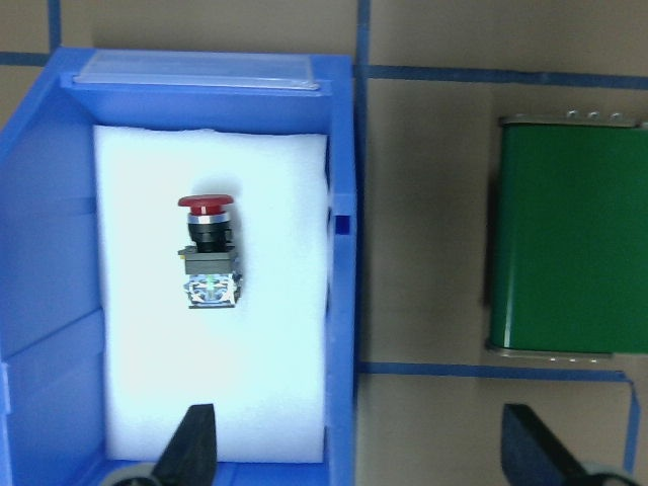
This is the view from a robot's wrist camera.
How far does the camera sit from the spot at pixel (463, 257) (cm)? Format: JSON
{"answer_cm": 38.1}
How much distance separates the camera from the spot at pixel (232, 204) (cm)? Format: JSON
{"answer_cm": 34.6}
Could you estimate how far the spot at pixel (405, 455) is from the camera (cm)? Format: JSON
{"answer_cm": 40.3}
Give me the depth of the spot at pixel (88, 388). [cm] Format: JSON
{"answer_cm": 34.4}
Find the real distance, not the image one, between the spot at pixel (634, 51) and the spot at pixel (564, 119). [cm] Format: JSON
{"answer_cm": 12.8}
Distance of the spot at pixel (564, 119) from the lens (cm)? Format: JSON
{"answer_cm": 30.0}
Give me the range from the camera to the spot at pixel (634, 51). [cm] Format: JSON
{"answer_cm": 36.2}
